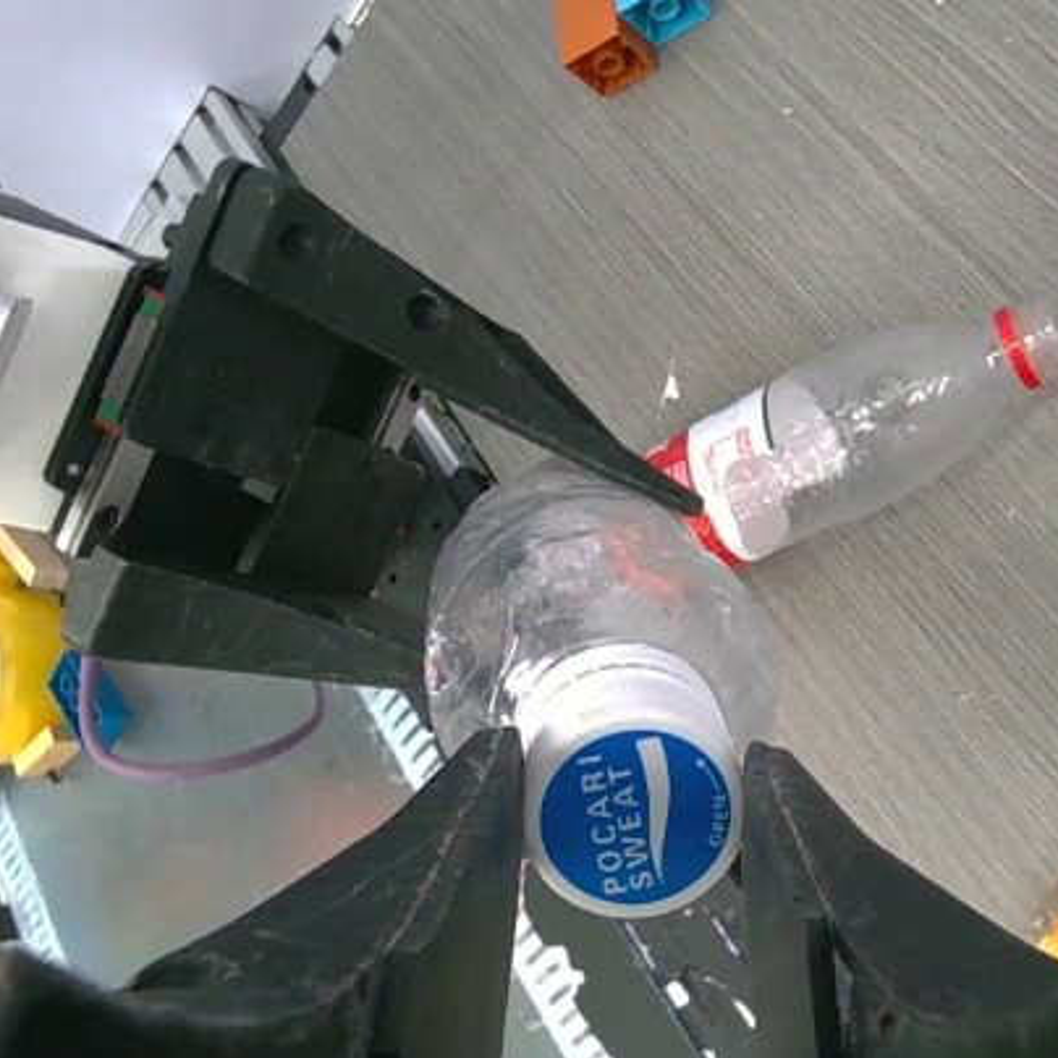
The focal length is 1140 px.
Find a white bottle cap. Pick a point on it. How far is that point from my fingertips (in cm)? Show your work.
Where the fingertips would meet: pixel (629, 760), depth: about 14.9 cm
White bottle cap: pixel (619, 718), depth: about 13.8 cm
Ahead = object depth - fingertip depth = 13.8 - 14.9 = -1.1 cm
Right of the fingertips: about -0.1 cm
Down from the fingertips: about -0.6 cm
Distance = sqrt(ahead^2 + right^2 + down^2) = sqrt((-1.1)^2 + (-0.1)^2 + (-0.6)^2) = 1.3 cm
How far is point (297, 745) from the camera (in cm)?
63.7
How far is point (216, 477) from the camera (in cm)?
26.3
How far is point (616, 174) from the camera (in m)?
0.535
